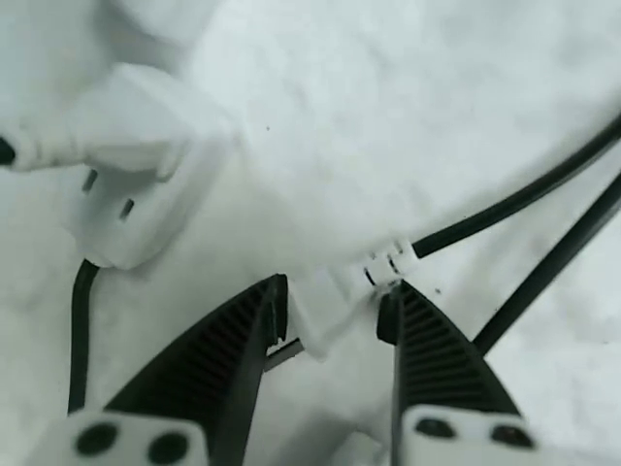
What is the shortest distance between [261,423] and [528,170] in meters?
0.11

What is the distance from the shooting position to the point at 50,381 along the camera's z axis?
6.24 inches

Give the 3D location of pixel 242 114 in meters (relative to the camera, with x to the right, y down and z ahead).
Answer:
(-0.021, -0.032, 0.119)

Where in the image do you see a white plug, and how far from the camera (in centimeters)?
[335, 296], 12.7 centimeters

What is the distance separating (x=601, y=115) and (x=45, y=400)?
20.0 cm

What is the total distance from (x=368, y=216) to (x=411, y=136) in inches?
0.94

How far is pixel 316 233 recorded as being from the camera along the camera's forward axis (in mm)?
123

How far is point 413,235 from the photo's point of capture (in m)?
0.12

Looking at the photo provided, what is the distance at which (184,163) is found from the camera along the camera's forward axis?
12.0 cm

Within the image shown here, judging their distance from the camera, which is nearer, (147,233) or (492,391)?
(492,391)

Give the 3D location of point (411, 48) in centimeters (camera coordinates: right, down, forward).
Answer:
(2.3, -4.5, 10.7)

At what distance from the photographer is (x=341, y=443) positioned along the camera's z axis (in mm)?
144

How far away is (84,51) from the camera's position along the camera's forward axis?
0.397 feet

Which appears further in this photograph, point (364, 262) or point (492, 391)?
point (364, 262)

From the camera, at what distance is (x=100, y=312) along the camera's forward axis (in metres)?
0.14

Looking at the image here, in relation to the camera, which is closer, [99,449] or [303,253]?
[99,449]

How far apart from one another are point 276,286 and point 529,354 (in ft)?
0.24

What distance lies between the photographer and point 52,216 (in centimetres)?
13.8
